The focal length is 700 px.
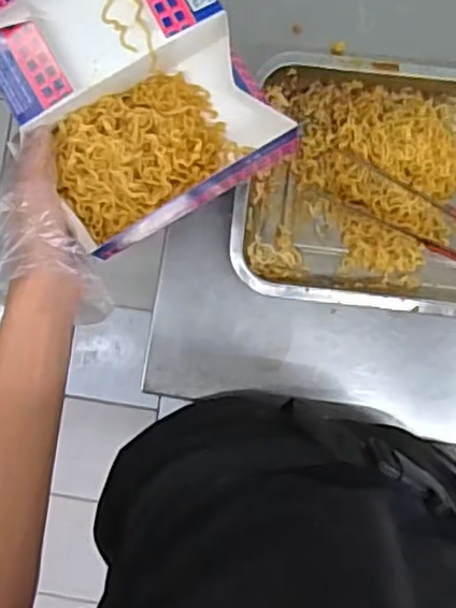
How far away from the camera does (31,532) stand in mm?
465

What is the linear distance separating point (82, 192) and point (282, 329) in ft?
0.752

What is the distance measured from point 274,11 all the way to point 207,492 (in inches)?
17.71

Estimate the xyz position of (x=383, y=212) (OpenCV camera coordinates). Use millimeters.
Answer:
(136, -82, 625)

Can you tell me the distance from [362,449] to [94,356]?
106.3 cm

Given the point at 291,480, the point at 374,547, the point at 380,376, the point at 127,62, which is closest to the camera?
the point at 374,547

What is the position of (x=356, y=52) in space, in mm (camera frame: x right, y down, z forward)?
(121, -239, 654)

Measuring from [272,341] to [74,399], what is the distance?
93.9cm

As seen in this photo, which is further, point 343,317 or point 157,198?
point 343,317

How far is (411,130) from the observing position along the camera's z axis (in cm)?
62.9

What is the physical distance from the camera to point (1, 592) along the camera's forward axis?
43.9 cm

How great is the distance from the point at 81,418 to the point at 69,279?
1.062 metres

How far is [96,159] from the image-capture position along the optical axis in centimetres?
52.3

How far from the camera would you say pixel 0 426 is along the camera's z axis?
1.528 ft

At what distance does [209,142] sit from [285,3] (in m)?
0.210

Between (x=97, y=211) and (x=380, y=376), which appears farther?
(x=380, y=376)

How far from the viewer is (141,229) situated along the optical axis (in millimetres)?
522

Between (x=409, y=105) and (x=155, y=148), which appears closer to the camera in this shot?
(x=155, y=148)

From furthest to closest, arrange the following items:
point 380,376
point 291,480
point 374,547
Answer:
point 380,376 → point 291,480 → point 374,547

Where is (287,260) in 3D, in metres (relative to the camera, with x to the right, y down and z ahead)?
(0.054, -0.041, 0.644)

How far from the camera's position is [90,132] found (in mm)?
524

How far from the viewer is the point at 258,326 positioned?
0.651 m

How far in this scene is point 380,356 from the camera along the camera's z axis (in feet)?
2.178
